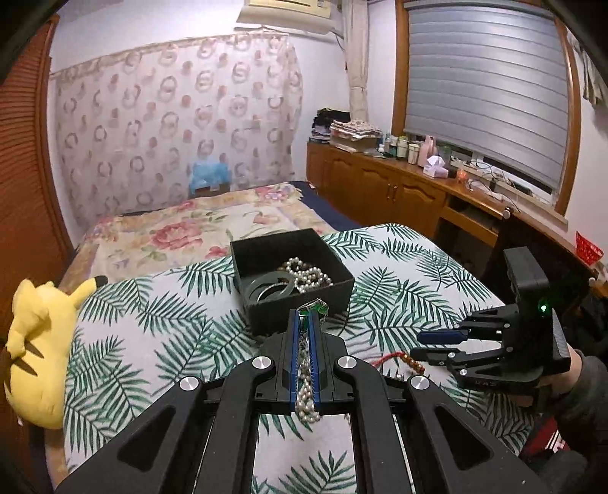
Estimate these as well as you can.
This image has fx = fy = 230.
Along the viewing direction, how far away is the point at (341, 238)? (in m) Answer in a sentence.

The z-distance from the camera to the point at (341, 238) is 0.447 metres.

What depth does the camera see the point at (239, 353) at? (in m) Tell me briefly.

The depth of the point at (239, 353) is 0.240 metres.

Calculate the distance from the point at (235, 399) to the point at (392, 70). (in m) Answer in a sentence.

The vector from the point at (235, 399) to the point at (392, 70) has a length of 2.296 metres.

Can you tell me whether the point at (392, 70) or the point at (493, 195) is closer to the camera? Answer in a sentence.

In the depth comparison of the point at (392, 70) and the point at (493, 195), the closer one is the point at (493, 195).

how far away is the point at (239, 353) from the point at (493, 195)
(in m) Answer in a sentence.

The distance from the point at (493, 195) to the point at (239, 353) is 1.566 metres.

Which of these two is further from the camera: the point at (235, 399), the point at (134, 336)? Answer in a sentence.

As for the point at (235, 399) and the point at (134, 336), the farther away is the point at (134, 336).

